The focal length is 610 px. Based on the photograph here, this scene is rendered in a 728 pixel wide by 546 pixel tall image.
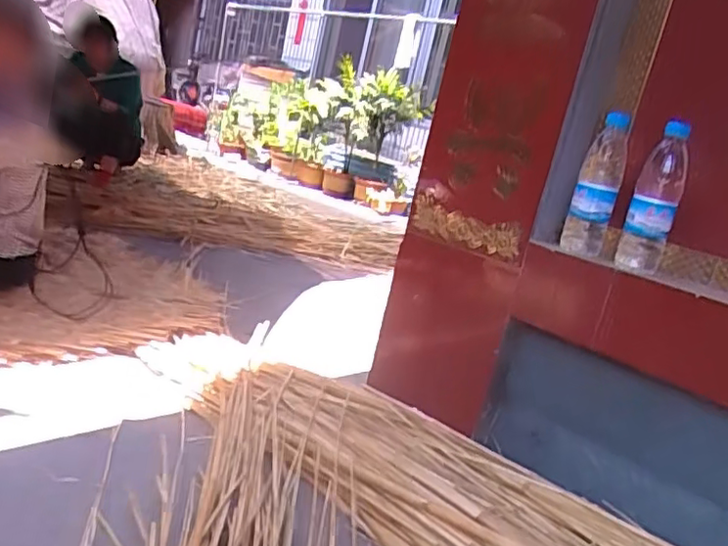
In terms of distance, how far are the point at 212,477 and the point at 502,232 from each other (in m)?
0.59

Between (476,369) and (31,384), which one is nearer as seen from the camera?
(31,384)

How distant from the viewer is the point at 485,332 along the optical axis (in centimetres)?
198.3

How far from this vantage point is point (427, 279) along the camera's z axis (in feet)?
6.19

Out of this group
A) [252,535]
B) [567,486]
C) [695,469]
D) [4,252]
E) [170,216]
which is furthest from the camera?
[170,216]

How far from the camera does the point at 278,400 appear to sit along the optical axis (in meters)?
1.16

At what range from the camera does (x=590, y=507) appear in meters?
0.93

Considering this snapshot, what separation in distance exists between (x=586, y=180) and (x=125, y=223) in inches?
84.15

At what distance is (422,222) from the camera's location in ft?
3.60

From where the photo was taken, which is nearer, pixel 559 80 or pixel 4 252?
pixel 559 80

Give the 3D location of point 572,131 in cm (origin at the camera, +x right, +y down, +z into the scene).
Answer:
(32.3, -21.8, 95.0)

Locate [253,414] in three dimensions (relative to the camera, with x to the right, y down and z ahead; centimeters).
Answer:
(-19.6, 25.2, 109.5)

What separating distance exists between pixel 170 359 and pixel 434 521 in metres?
0.93

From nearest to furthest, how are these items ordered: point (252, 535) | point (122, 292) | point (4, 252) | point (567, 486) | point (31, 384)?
point (252, 535) → point (567, 486) → point (31, 384) → point (4, 252) → point (122, 292)

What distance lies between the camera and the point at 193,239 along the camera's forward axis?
8.828ft

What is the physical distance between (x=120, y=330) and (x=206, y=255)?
1028 millimetres

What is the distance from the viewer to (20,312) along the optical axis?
62.36 inches

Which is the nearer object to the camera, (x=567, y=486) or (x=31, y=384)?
(x=567, y=486)

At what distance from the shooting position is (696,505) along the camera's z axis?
88.4 cm

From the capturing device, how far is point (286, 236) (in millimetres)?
2877

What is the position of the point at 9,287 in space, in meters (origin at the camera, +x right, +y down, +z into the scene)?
(-0.973, 0.039, 1.691)

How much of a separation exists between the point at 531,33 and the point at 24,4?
164.4 cm

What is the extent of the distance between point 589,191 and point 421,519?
535 mm
